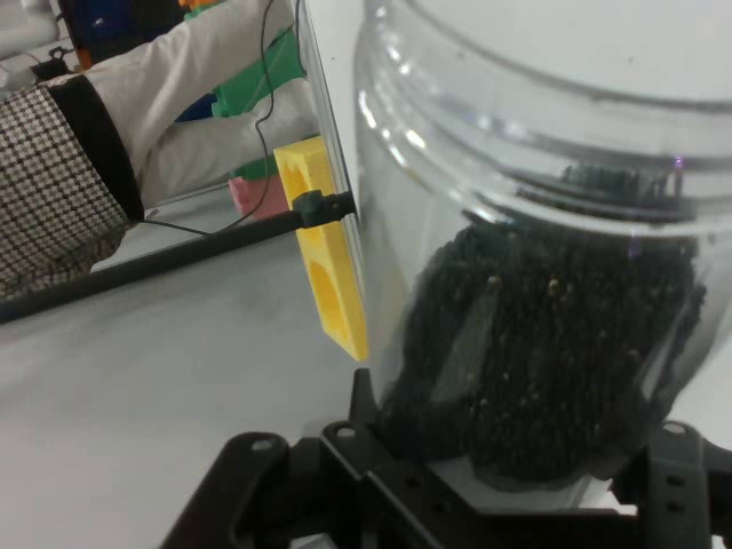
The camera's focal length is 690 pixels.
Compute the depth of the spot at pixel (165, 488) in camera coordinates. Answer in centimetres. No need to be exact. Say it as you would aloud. One hundred twelve centimetres
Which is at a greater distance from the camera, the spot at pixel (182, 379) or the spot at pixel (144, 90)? The spot at pixel (144, 90)
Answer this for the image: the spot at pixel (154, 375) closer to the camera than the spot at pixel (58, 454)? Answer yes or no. No
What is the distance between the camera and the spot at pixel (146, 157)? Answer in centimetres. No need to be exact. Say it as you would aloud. One hundred eighty-two centimetres
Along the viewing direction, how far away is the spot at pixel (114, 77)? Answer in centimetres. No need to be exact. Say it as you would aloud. One hundred seventy-four centimetres
